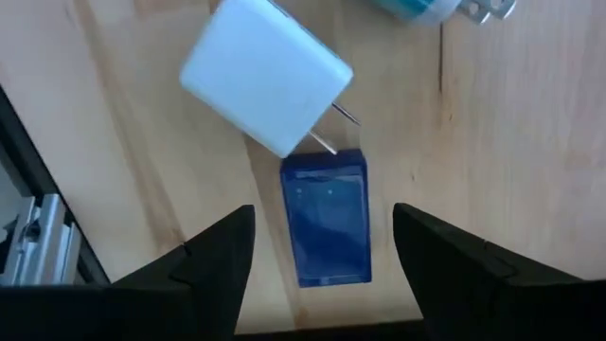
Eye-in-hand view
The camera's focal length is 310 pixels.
What gripper opening do I need for the blue block in meters? Answer in JSON.
Answer:
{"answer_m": 0.035}
Pick the nearer of the blue block and the white plug. Answer in JSON.
Answer:
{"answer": "white plug"}
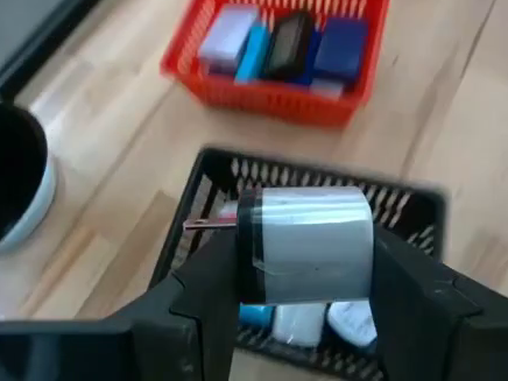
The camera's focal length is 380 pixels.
What gripper opening do I need for the grey-white roll in meters? Answer in JSON.
Answer:
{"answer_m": 0.033}
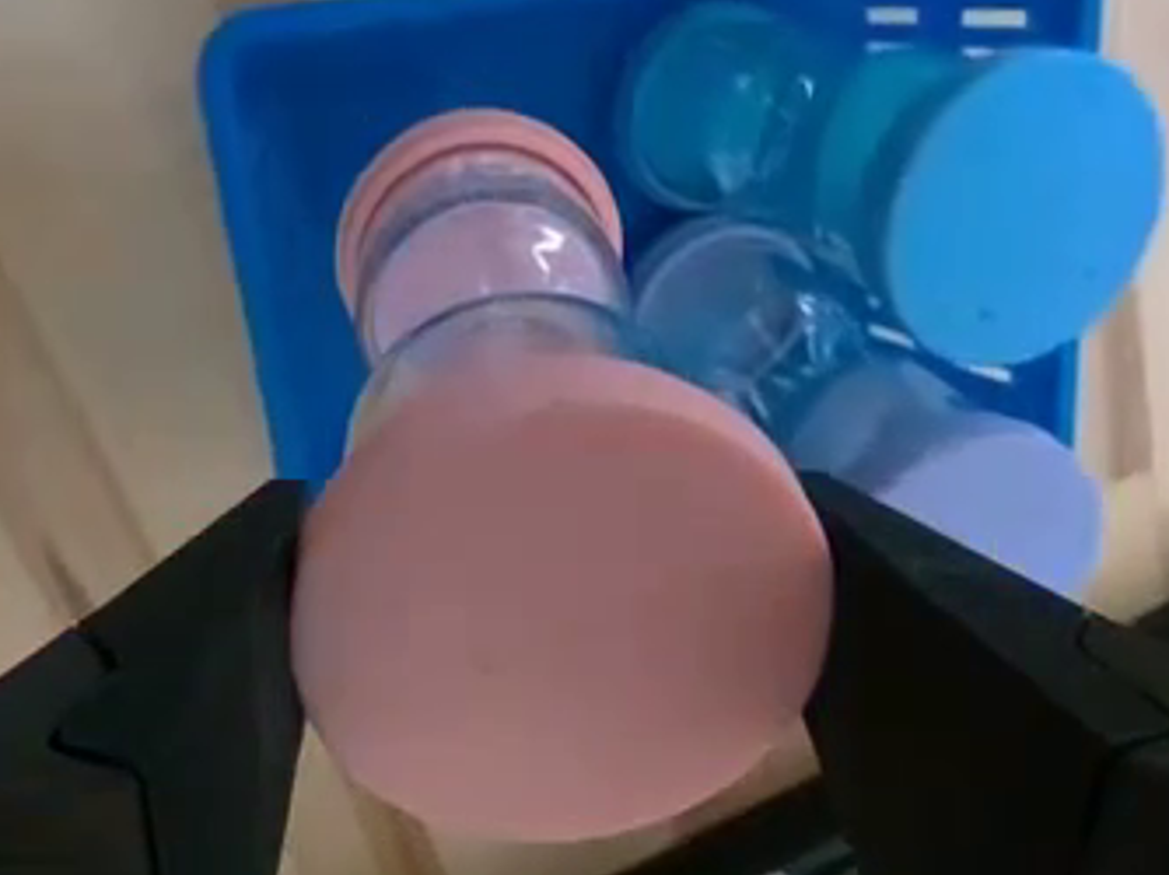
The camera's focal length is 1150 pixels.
What gripper opening do I need for the pink sand timer in meters? Answer in JSON.
Answer:
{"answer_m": 0.037}
